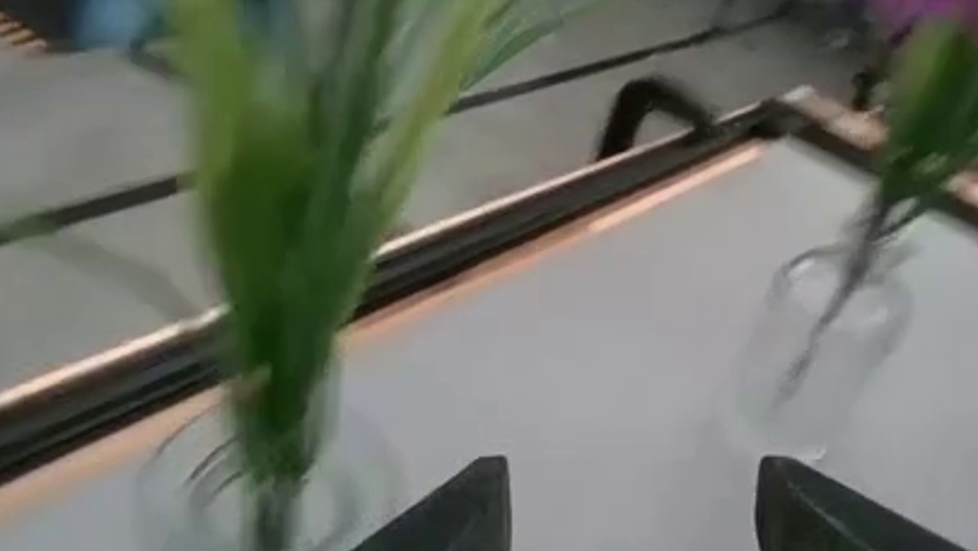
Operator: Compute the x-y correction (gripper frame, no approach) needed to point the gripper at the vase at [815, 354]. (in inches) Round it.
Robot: right: 4; down: 3
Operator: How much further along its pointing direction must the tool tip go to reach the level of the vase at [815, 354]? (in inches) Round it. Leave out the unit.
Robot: 10
